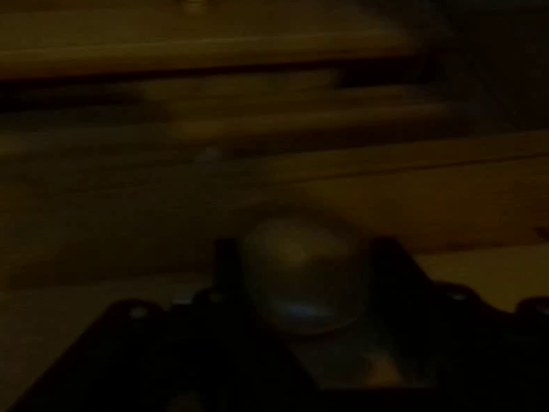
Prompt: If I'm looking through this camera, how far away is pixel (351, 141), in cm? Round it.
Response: Approx. 47 centimetres.

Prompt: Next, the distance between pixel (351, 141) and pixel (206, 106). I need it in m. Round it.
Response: Approx. 0.14 metres.

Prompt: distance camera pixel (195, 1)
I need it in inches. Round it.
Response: Approx. 22 inches.

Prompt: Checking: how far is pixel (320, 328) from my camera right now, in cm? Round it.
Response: Approx. 17 centimetres.

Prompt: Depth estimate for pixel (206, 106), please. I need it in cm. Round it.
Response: Approx. 49 centimetres.

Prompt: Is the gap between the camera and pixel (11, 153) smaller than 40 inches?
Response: Yes.

